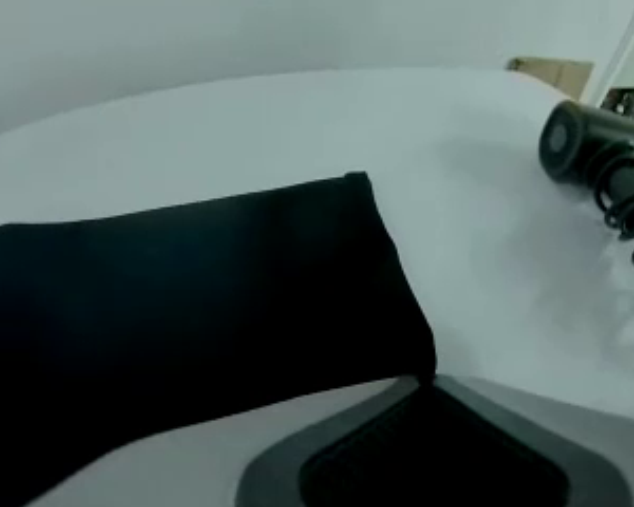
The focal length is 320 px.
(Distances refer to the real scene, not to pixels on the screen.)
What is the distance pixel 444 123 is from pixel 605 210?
18.4 centimetres

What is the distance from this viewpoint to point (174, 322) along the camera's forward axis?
16.7cm

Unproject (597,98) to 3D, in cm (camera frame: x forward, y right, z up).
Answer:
(101.2, 128.3, 74.8)

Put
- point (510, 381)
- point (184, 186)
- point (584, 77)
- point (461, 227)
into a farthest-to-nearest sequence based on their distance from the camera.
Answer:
point (584, 77)
point (184, 186)
point (461, 227)
point (510, 381)

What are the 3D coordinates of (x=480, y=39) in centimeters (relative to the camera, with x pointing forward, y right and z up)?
(54.4, 33.0, 47.8)

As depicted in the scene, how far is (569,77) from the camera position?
798 millimetres

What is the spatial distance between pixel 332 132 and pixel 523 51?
749mm

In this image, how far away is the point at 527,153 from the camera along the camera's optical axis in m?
0.265

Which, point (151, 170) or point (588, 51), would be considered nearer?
point (151, 170)

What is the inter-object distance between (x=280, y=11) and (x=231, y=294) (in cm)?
40.0

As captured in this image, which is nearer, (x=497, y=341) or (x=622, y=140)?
(x=497, y=341)

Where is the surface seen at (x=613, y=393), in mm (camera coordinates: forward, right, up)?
(120, 154, -86)

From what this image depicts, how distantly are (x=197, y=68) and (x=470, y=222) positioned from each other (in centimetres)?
39.5

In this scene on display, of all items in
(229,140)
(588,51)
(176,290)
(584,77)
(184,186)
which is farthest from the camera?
(584,77)

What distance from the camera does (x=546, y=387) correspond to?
13.1 centimetres

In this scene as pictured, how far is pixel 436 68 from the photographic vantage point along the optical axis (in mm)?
410

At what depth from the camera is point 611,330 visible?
14.2 cm

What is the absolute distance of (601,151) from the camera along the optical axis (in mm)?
182

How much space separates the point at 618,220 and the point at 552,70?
0.957 m

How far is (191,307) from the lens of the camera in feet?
0.553

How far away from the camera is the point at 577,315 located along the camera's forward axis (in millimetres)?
152

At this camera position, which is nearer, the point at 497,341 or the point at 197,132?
the point at 497,341

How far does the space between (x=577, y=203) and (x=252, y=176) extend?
0.907 feet
